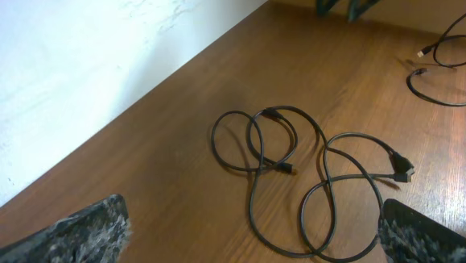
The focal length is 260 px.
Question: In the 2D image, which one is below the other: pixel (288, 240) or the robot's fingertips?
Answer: pixel (288, 240)

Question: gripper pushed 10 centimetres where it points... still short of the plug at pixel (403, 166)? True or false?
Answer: true

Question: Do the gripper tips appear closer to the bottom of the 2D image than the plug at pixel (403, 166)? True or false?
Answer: true

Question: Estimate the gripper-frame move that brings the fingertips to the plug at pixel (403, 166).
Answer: 25.6 centimetres to the right, then 20.5 centimetres down, then 30.3 centimetres forward

